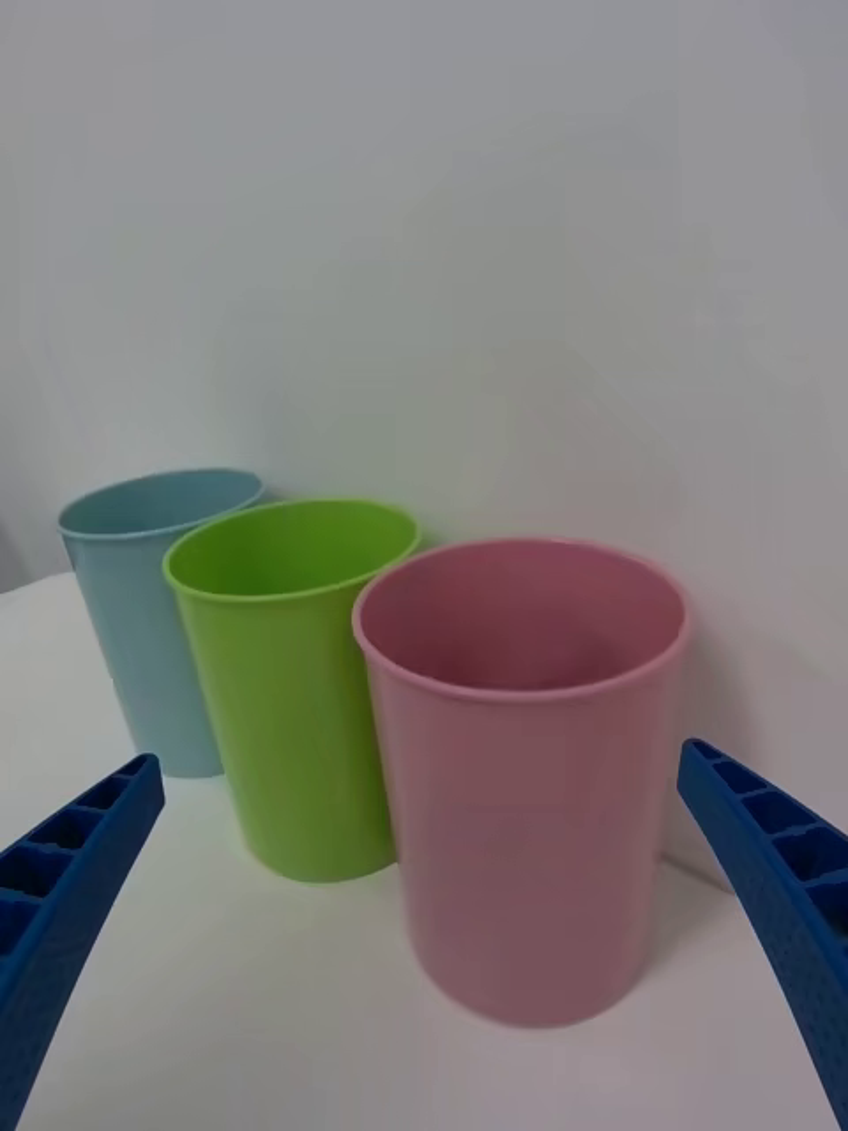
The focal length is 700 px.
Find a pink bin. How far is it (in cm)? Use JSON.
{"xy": [530, 778], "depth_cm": 29.6}
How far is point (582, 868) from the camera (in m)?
0.32
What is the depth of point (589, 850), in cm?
31.9
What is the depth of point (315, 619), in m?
0.38
